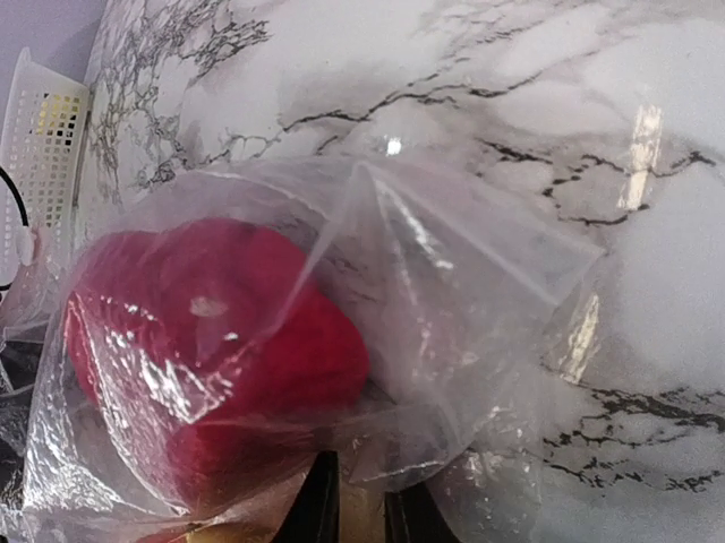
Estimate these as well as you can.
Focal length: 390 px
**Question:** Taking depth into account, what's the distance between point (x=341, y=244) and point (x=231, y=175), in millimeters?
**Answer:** Approximately 70 mm

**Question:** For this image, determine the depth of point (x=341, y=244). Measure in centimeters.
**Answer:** Approximately 10 cm

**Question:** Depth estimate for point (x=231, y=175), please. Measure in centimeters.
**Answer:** Approximately 14 cm

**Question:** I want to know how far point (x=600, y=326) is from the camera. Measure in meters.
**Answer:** Approximately 0.07 m

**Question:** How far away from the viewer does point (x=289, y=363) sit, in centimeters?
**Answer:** Approximately 7 cm

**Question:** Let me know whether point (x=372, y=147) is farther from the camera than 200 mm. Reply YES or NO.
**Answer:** NO

